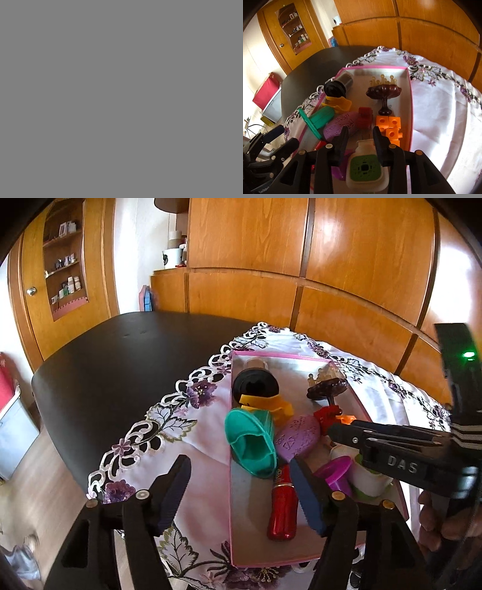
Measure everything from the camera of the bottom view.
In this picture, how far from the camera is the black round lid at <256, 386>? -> 9.1 inches
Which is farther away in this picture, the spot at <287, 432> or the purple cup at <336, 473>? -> the spot at <287, 432>
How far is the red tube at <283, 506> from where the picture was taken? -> 5.5 inches
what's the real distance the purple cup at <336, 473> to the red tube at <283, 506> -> 2.1 inches
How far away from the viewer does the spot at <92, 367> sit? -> 12.8 inches
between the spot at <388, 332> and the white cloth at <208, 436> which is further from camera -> the spot at <388, 332>
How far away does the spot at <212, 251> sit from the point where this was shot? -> 16.7 inches
